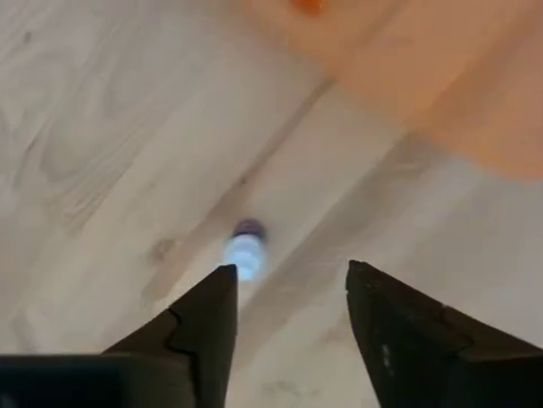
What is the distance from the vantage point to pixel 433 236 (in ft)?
0.652

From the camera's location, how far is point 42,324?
213mm

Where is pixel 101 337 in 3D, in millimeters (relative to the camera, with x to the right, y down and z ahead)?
(-103, 80, 215)

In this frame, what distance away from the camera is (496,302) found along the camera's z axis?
209mm

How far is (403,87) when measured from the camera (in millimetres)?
179

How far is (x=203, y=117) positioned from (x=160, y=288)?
9.9 centimetres

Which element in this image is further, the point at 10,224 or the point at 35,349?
the point at 35,349

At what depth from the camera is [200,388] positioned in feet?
0.209

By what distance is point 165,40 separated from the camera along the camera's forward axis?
0.172 meters

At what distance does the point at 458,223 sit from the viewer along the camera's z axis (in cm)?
19.7

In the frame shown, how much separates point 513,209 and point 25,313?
0.281m

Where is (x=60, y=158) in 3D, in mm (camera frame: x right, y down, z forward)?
(-110, -24, 186)

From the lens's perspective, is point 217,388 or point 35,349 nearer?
point 217,388

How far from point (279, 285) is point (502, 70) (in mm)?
153

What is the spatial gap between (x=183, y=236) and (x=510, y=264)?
0.585ft

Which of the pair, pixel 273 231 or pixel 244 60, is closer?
pixel 244 60

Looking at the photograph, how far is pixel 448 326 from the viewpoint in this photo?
0.219ft
